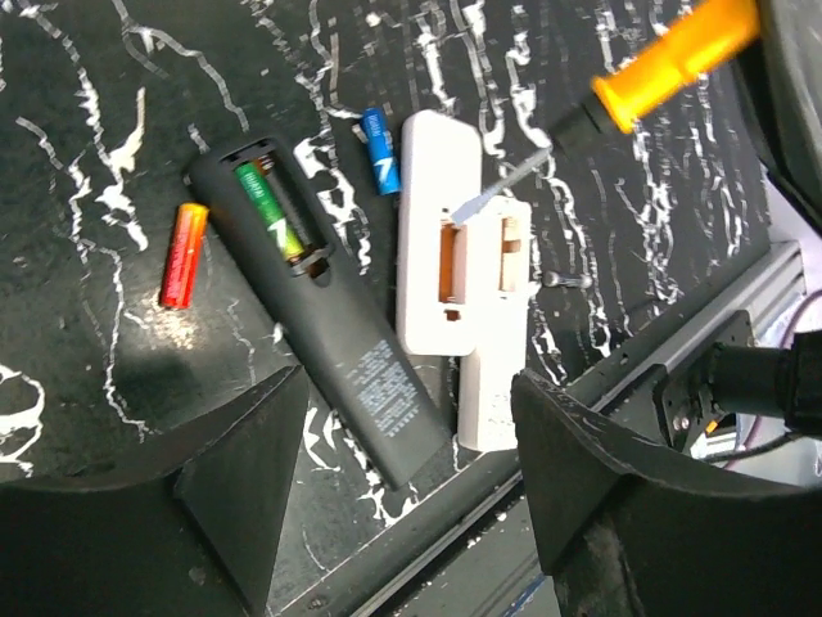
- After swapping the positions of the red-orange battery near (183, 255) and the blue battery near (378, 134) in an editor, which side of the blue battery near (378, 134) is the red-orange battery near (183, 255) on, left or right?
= right
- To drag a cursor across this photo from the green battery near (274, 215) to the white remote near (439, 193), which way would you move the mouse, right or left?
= right
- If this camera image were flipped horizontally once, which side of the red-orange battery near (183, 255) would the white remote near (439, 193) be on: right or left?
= left
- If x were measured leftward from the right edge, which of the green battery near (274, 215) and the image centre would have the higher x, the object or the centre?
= the object
